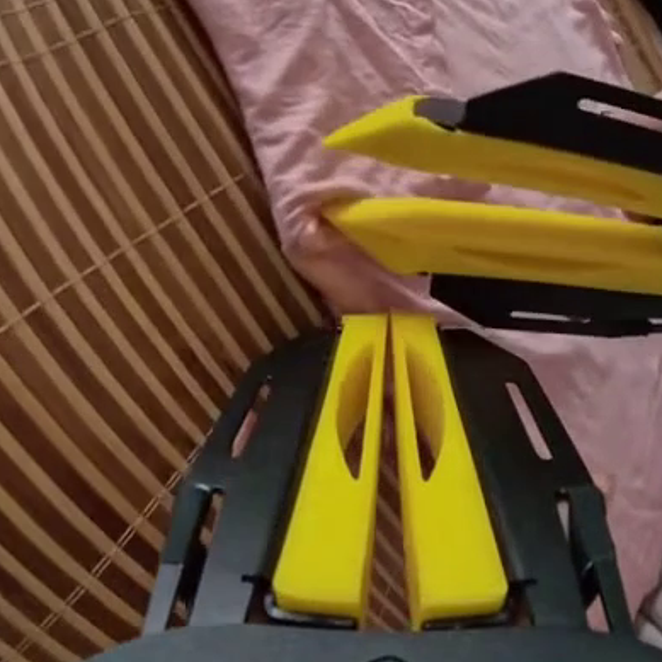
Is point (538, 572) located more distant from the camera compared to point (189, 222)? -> No.
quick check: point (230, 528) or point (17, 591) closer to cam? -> Point (230, 528).
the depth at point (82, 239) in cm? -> ~15.1 centimetres.
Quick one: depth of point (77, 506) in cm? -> ~13.6 centimetres.
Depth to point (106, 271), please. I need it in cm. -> ~15.4 centimetres.
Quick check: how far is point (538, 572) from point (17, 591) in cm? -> ~14.7 centimetres.
